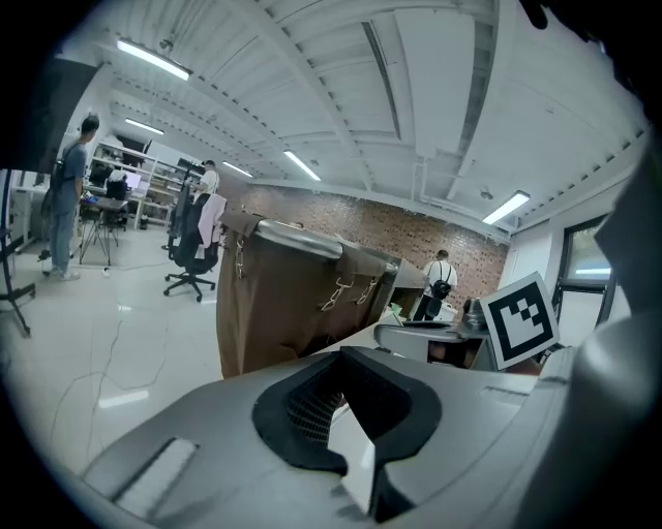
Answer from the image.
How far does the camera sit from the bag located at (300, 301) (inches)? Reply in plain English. Along the camera's viewing axis, the bag located at (300, 301) is 8.1 in out.
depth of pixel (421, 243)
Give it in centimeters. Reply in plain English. Pixel (421, 243) is at a depth of 299.7 cm.
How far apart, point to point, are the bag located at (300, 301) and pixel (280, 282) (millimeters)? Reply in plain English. The distance of the bag located at (300, 301) from pixel (280, 282) is about 38 mm.
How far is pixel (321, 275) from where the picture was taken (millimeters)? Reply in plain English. The estimated depth of pixel (321, 275) from the camera is 203 mm.
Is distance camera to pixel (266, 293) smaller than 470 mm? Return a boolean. True
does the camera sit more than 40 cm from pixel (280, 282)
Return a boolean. False
